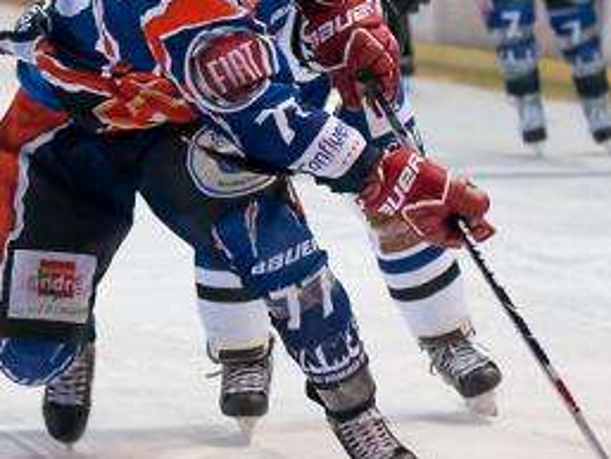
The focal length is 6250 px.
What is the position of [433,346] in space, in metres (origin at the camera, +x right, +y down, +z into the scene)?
(0.22, 0.20, 10.73)

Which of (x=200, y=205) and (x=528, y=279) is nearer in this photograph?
(x=200, y=205)

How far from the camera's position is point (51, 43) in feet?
30.2

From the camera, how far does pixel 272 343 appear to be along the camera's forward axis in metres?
10.4

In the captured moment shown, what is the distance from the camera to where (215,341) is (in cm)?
1029

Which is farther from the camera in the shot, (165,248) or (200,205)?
(165,248)

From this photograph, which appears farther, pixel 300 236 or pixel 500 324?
pixel 500 324

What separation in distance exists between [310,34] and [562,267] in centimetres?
434

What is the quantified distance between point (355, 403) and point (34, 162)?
0.69 m

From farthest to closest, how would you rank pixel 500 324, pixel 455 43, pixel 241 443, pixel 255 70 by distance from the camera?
pixel 455 43 > pixel 500 324 > pixel 241 443 > pixel 255 70

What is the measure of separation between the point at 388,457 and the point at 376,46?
81cm

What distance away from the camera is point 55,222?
371 inches

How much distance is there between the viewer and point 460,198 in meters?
8.57

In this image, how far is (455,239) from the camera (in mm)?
8631

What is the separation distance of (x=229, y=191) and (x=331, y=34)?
80cm

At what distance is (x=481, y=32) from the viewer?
76.6 ft

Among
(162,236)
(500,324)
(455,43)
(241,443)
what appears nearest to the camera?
(241,443)

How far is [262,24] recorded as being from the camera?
8600 millimetres

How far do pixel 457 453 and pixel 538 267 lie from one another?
3937 mm

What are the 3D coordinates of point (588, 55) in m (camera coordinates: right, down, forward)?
(0.84, -0.51, 18.50)

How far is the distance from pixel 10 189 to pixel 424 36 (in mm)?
14691

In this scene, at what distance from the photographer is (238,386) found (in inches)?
401

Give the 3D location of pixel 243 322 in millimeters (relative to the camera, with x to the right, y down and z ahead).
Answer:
(-100, 151, 10165)
